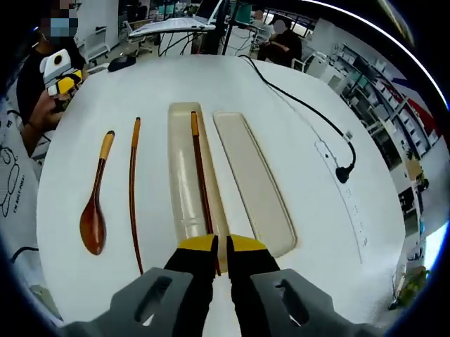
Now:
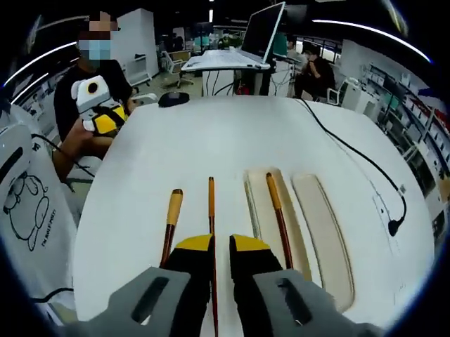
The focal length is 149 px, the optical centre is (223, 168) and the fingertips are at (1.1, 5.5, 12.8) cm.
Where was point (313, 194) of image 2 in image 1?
[237, 129]
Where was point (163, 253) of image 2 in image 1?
[95, 183]
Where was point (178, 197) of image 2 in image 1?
[110, 137]
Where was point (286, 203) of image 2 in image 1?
[203, 133]
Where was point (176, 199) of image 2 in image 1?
[109, 138]
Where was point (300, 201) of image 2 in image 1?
[220, 134]
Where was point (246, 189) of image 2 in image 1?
[168, 124]
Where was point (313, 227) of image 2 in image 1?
[234, 157]
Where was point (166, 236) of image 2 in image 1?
[98, 168]
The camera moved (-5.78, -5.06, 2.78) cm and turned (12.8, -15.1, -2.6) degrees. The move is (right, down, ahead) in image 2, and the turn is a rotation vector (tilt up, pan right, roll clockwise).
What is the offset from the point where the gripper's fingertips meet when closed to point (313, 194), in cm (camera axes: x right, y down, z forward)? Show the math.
Match in image 1: (237, 129)
Lens distortion: too large to triangulate
Depth ≈ 20.3 cm
Right of the camera ≈ 14.4 cm
Down from the camera ≈ 4.2 cm
From the fingertips = (right, down, depth) - fingertips = (14.4, 4.2, 20.3) - (1.1, 5.5, 12.8) = (13.3, -1.3, 7.5) cm
Between the fingers? no
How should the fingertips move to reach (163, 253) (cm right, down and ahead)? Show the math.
Match in image 1: (95, 183)
Lens distortion: too large to triangulate
Depth ≈ 14.1 cm
Right of the camera ≈ -6.9 cm
Down from the camera ≈ 9.8 cm
From the fingertips = (right, down, depth) - fingertips = (-6.9, 9.8, 14.1) - (1.1, 5.5, 12.8) = (-8.0, 4.3, 1.3) cm
Between the fingers? no
